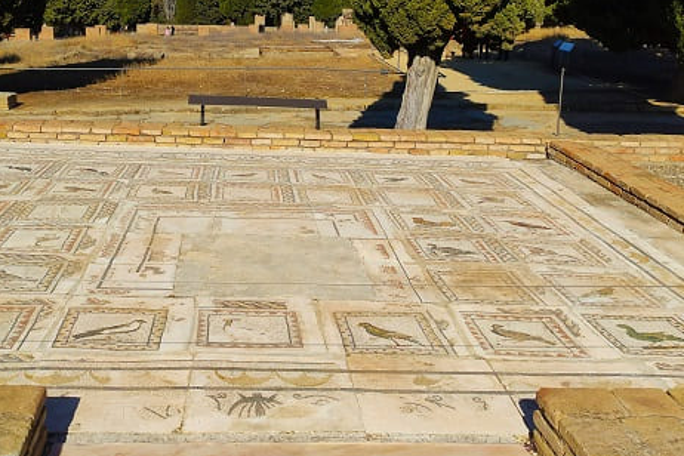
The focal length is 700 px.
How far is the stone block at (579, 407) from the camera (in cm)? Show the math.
Endpoints: (538, 407), (622, 407)
Physical size ~ 37.1 cm
Size in the image = 622 - 538 = 84 px
Depth = focal length * physical size / size in the image = 700 * 37.1 / 84 = 309.2 cm
